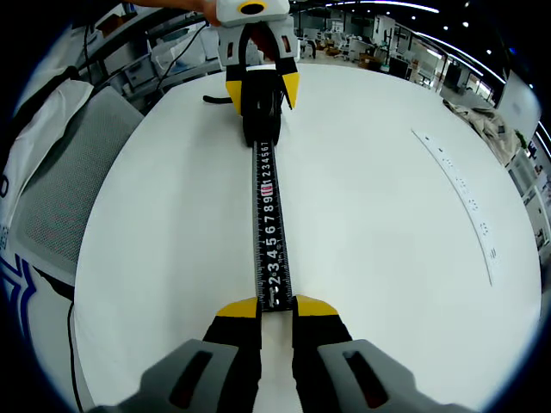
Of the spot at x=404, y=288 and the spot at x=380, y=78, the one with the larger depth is the spot at x=380, y=78.
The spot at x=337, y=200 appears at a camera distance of 168 millimetres.
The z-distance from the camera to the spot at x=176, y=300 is 124 millimetres.
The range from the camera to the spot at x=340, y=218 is 158 millimetres.
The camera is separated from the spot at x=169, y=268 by 138 millimetres.
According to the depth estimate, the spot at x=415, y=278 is 123 millimetres from the camera.
